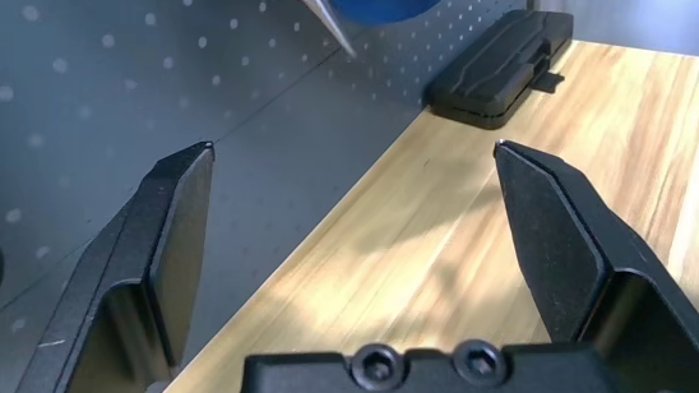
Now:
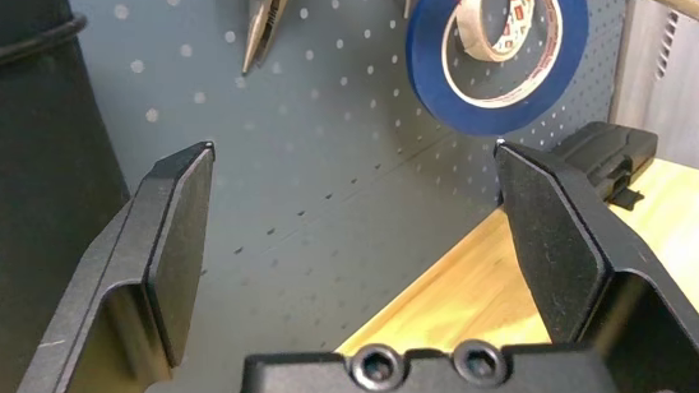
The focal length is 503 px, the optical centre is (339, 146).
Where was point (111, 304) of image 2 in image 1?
on the gripper
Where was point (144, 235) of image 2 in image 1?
on the gripper
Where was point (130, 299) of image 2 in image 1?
on the gripper
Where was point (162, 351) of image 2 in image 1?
on the gripper
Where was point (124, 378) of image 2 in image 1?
on the gripper
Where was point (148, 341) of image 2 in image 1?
on the gripper
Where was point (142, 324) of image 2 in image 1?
on the gripper
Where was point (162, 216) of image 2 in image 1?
on the gripper
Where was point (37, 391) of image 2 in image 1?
on the gripper
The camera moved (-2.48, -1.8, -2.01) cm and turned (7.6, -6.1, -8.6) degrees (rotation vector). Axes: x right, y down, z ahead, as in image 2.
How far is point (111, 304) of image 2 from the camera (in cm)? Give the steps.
In image 1: it moves with the camera, so can't triangulate
Depth ≈ 7.8 cm
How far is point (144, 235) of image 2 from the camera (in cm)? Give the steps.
In image 1: it moves with the camera, so can't triangulate
Depth ≈ 8.8 cm
